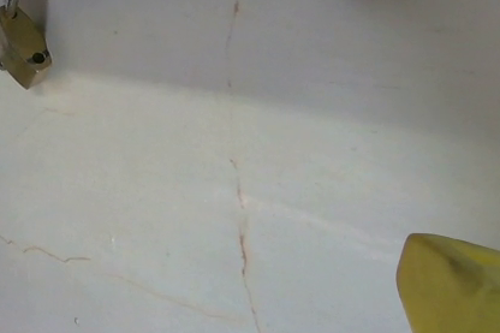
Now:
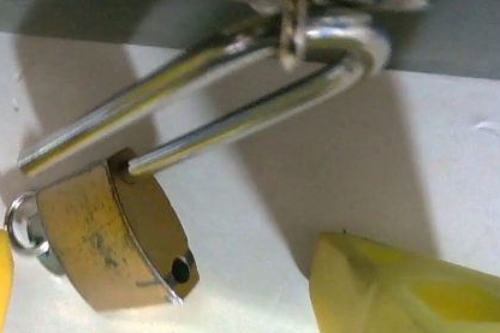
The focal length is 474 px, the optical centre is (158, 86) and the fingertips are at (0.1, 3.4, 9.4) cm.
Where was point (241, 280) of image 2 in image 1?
[85, 66]
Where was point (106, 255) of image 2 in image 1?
[8, 55]
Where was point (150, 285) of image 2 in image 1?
[25, 65]
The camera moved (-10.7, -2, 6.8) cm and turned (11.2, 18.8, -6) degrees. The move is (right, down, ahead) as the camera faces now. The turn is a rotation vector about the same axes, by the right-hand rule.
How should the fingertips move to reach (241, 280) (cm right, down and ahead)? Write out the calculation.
Same point in image 1: (85, 66)
Lens distortion: small
Without the rotation = (85, 66) rotated by (-11.2, -18.8, 6) degrees = (-93, 146)
Parallax in x = -93 − 241 = -334 px
Pixels from centre = -93 − 158 = -251 px
Depth = (focal length × move right − pixels from centre × move ahead) / parallax = (474 × (-10.7) − (-251) × 6.8) / (-334) = (-5071.8 − (-1706.8)) / (-334) = -3365 / (-334) = 10.1 cm
Right of the camera = (x − centre x) × depth / focal length = (241 − 158) × 10.1 / 474 = 1.8 cm
Down from the camera = (y − centre y) × depth / focal length = (280 − 86) × 10.1 / 474 = 4.1 cm
Offset = (right, down, depth) − fingertips = (1.8, 4.1, 10.1) − (0.1, 3.4, 9.4) = (1.7, 0.7, 0.7) cm
If I closed now, would that point be between the fingertips? maybe
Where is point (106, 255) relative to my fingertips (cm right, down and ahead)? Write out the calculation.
Same point in image 1: (8, 55)
Lens distortion: small
Without the rotation = (8, 55) rotated by (-11.2, -18.8, 6) degrees = (-192, 124)
Parallax in x = -192 − 106 = -298 px
Pixels from centre = -192 − 158 = -350 px
Depth = (focal length × move right − pixels from centre × move ahead) / parallax = (474 × (-10.7) − (-350) × 6.8) / (-298) = (-5071.8 − (-2380)) / (-298) = -2691.8 / (-298) = 9.0 cm
Right of the camera = (x − centre x) × depth / focal length = (106 − 158) × 9.0 / 474 = -1.0 cm
Down from the camera = (y − centre y) × depth / focal length = (255 − 86) × 9.0 / 474 = 3.2 cm
Offset = (right, down, depth) − fingertips = (-1.0, 3.2, 9.0) − (0.1, 3.4, 9.4) = (-1.1, -0.2, -0.4) cm
If I closed now, would that point be between the fingertips? yes
